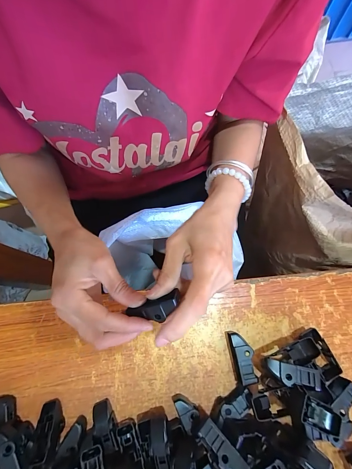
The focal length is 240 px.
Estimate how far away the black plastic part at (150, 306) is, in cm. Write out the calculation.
Opposite edges: (125, 314), (180, 292)
Physical span ≈ 5.3 cm
Span in pixels = √((180 − 125)² + (314 − 292)²) = 59 px
Distance = focal length × physical span / span in pixels = 240 × 5.3 / 59 = 21.6 cm
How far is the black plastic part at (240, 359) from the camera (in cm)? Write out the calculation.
Opposite edges: (236, 332), (247, 386)
Physical span ≈ 5.9 cm
Span in pixels = √((247 − 236)² + (386 − 332)²) = 55 px
Distance = focal length × physical span / span in pixels = 240 × 5.9 / 55 = 25.7 cm
